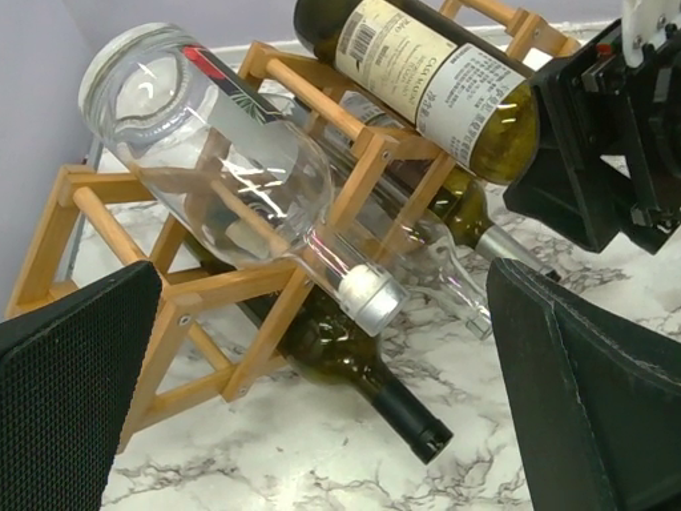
Query: Estimate the straight-line distance from the gripper tips to the wine rack located at <197, 292>. Give it in inches. Digits only.
Result: 7.4
